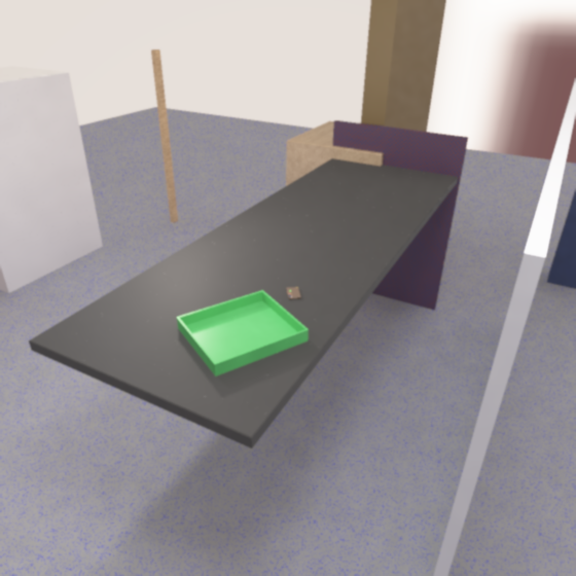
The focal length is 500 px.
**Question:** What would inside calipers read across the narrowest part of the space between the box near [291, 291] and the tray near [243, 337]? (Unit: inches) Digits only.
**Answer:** 2.3

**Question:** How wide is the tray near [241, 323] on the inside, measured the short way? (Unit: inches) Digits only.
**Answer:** 7.6

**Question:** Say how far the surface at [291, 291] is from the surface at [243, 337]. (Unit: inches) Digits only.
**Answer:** 9.1

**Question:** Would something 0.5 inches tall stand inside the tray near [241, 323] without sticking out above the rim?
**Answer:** yes

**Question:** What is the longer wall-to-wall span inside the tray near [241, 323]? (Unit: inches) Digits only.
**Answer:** 8.8

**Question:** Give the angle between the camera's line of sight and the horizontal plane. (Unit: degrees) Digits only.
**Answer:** 31

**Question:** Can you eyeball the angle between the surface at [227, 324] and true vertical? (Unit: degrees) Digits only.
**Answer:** 90

